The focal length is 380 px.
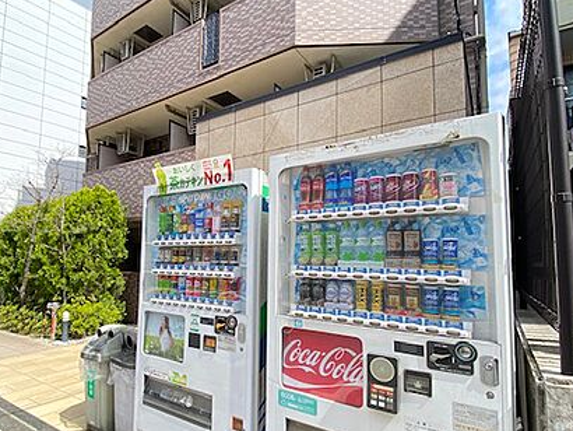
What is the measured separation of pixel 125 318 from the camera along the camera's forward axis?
9171 mm

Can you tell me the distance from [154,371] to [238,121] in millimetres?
4707

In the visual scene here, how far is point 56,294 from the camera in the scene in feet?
28.0

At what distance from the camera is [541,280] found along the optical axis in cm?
356

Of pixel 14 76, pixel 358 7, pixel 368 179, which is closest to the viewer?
pixel 368 179

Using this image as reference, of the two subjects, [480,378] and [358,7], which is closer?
[480,378]

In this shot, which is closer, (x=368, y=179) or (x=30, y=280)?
(x=368, y=179)

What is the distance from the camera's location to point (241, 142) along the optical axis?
260 inches

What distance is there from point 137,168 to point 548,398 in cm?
935

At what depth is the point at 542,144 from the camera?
3.01m

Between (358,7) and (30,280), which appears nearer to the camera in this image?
(358,7)

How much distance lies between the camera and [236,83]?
789 cm

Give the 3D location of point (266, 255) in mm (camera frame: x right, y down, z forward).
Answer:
(-169, 316, 2903)

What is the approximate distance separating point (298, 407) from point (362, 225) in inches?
48.6

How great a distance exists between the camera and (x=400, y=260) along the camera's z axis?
2.29m

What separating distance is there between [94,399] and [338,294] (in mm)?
2915

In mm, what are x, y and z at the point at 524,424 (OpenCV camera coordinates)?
(1460, 1300, 2403)

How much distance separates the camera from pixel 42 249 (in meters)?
8.70

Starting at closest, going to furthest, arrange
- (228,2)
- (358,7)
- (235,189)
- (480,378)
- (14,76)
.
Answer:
(480,378) < (235,189) < (358,7) < (228,2) < (14,76)

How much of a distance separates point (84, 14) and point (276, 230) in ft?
89.5

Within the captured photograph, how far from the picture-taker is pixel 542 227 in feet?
10.5

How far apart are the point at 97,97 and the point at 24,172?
12.5 m

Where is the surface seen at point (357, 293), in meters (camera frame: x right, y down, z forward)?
(0.43, 0.49, 2.39)
